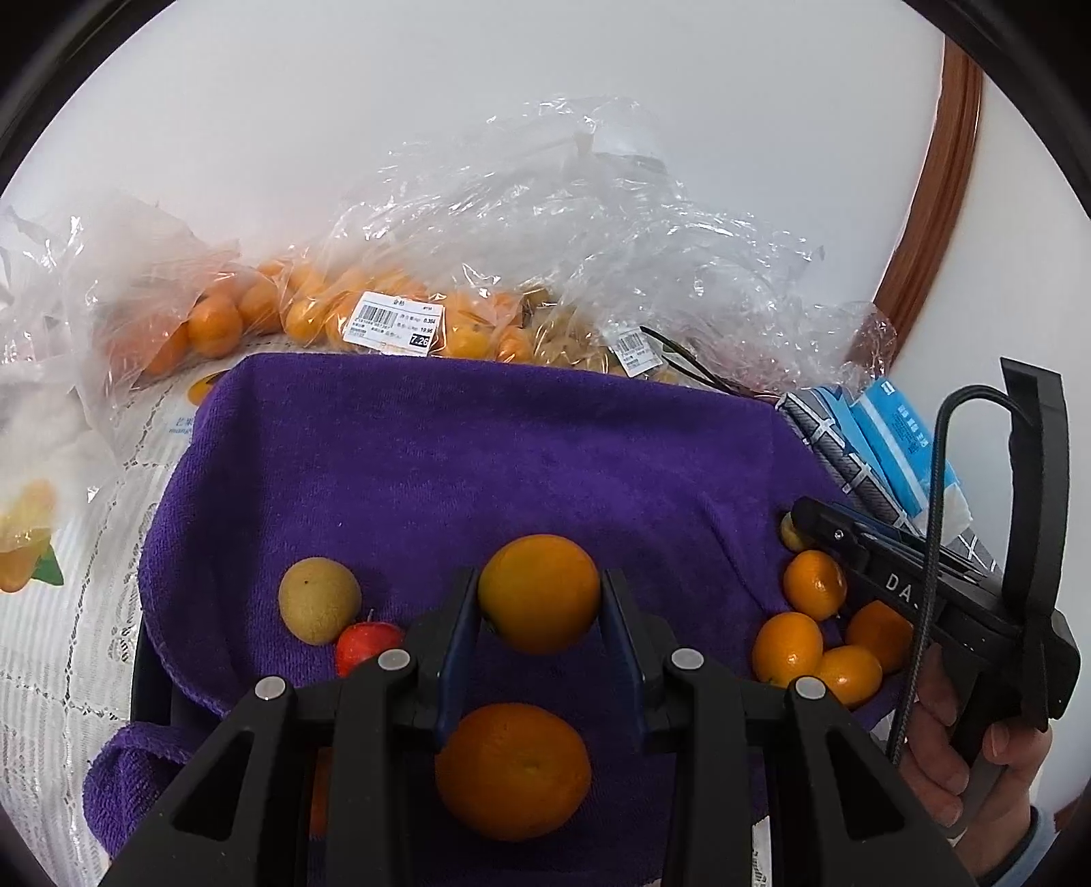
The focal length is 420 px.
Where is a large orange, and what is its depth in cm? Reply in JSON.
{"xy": [539, 592], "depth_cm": 10.2}
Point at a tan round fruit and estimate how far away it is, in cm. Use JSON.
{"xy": [320, 589], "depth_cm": 10.5}
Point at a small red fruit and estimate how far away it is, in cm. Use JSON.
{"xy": [361, 642], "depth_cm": 10.1}
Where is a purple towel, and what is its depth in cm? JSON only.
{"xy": [403, 469], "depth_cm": 17.7}
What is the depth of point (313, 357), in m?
0.165
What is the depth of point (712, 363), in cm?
29.8
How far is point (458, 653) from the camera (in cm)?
8.6
